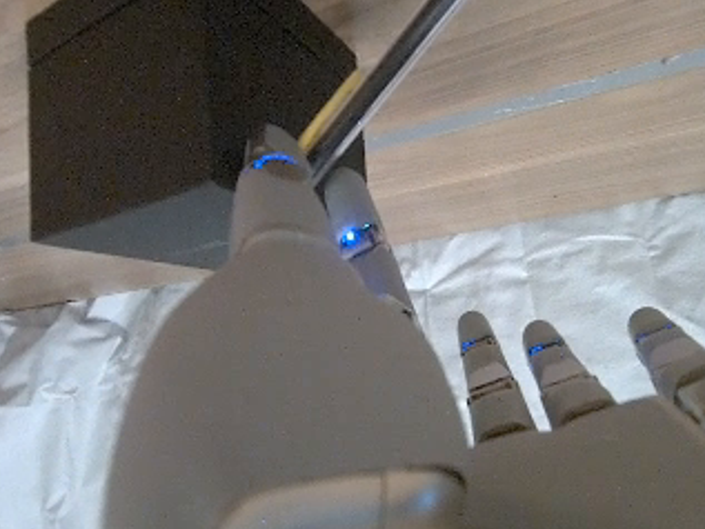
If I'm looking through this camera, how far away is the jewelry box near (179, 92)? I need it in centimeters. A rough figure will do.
Roughly 15 cm

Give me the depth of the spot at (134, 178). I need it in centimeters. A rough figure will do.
Roughly 15 cm

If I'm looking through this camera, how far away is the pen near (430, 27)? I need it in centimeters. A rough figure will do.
Roughly 13 cm

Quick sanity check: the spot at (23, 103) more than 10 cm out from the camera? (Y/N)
Y

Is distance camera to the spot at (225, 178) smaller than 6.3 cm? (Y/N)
N

